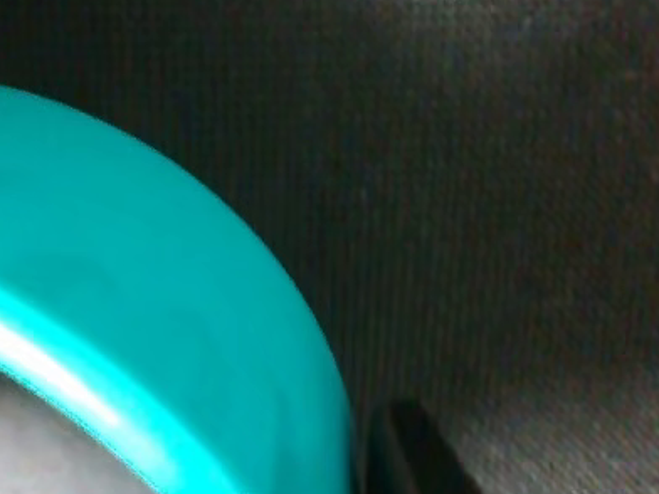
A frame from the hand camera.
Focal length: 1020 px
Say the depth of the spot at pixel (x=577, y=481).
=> Approximately 7.1 in.
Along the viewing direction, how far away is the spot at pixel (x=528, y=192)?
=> The depth is 6.5 in.
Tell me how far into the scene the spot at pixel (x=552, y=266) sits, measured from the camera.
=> It's 6.6 in away.
